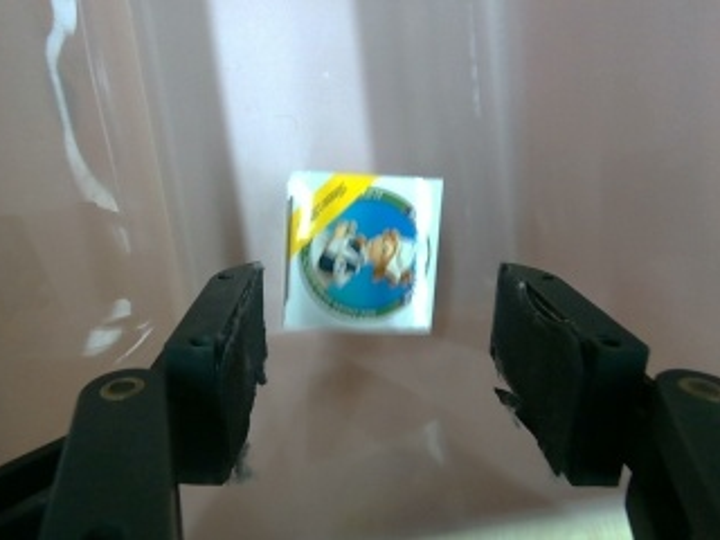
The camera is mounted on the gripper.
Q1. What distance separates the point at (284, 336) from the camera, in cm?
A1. approx. 21 cm

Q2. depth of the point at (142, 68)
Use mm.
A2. approx. 189 mm

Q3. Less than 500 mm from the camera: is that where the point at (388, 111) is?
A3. yes

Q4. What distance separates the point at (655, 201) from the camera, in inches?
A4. approx. 9 in

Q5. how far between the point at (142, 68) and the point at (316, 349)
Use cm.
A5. approx. 14 cm

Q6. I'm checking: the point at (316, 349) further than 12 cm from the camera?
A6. yes

